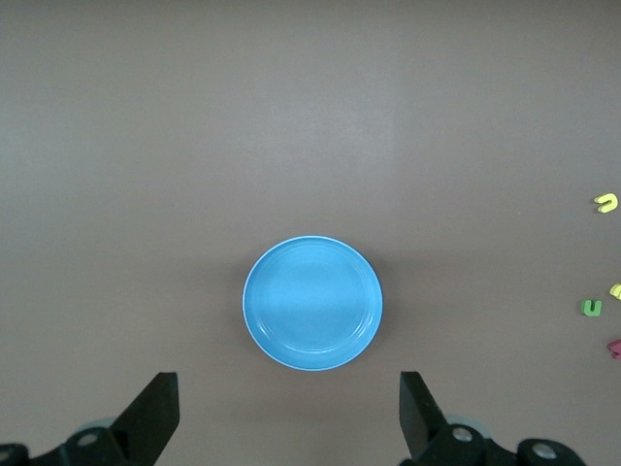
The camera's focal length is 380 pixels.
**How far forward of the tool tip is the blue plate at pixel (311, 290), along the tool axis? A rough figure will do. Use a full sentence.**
The forward offset of the blue plate at pixel (311, 290) from the gripper's fingertips along the gripper's axis is 38 cm.

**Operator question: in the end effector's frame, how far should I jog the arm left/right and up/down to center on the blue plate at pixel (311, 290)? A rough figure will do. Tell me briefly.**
Go 1 cm right and 5 cm down.

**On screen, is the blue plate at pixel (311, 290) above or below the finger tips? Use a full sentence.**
In the photo, the blue plate at pixel (311, 290) is above the finger tips.

